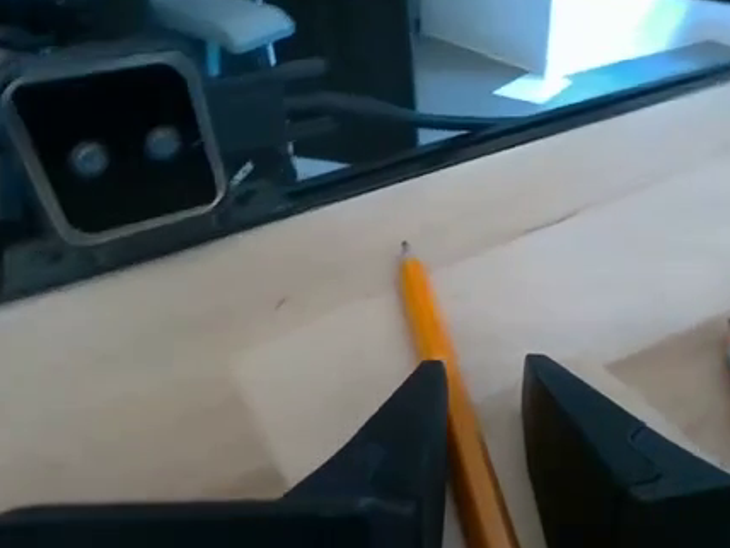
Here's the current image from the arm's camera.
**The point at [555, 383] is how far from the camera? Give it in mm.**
About 88 mm.

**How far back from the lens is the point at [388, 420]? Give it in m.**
About 0.078 m.

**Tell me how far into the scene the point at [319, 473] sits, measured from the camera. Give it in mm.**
About 65 mm.

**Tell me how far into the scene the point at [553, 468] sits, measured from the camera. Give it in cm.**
About 7.8 cm.

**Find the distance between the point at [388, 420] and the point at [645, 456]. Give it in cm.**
About 3.4 cm.

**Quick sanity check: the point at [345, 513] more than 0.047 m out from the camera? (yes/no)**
No.

